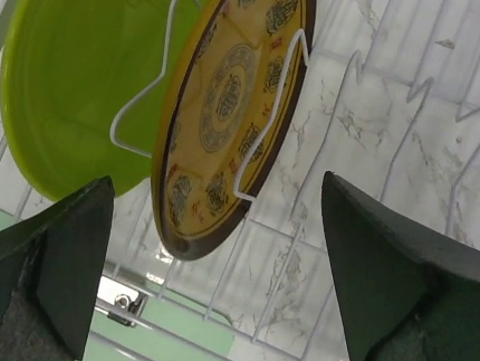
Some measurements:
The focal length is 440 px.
Right or left: which direction should I push the lime green plate at (86, 34) to close its gap with the photo's centre line?
Right.
Which side should I shove the lime green plate at (86, 34) from, left or right, so it slides out of the frame across the closer side edge?
Right.
